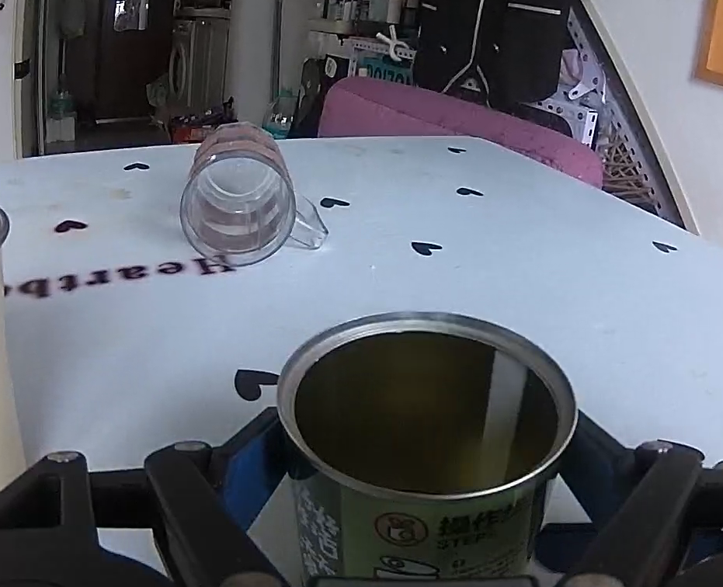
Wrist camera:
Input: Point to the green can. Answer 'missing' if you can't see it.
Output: column 423, row 448
